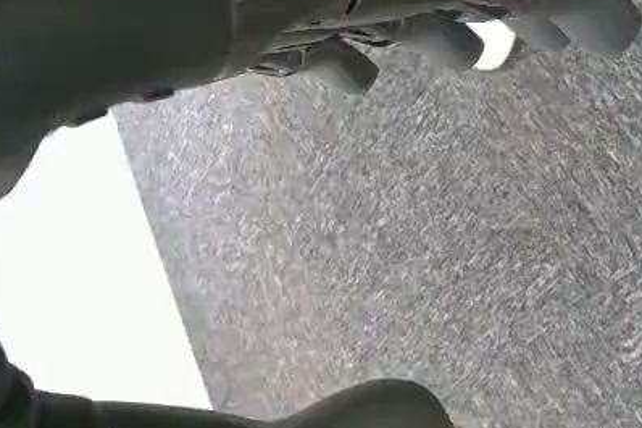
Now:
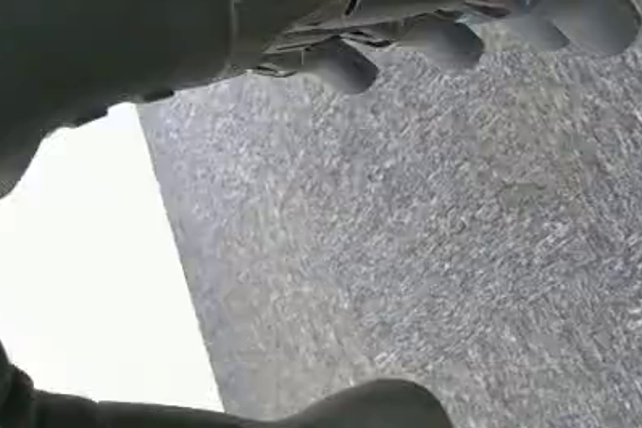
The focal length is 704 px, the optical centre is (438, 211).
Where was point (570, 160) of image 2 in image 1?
[552, 203]
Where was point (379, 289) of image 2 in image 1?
[382, 345]
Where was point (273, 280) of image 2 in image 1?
[279, 346]
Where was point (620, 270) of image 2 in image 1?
[609, 305]
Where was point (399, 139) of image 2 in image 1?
[390, 197]
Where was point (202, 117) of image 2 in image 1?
[201, 192]
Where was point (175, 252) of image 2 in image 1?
[182, 328]
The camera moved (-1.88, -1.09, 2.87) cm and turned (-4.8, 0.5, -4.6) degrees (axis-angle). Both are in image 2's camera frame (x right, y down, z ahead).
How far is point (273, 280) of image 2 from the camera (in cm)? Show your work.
Same point in image 1: (279, 346)
Lens distortion: small
Corrected for the turn = (279, 346) rotated by (4.8, -0.5, 4.6) degrees = (267, 273)
Parallax in y = 273 - 280 = -7 px, too small to triangulate
Depth by eye ≈ 136.6 cm
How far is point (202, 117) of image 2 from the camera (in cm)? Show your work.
Same point in image 1: (201, 192)
Lens distortion: small
Corrected for the turn = (201, 192) rotated by (4.8, -0.5, 4.6) degrees = (197, 113)
Parallax in x = 197 - 202 = -5 px, too small to triangulate
Depth by eye ≈ 154.0 cm
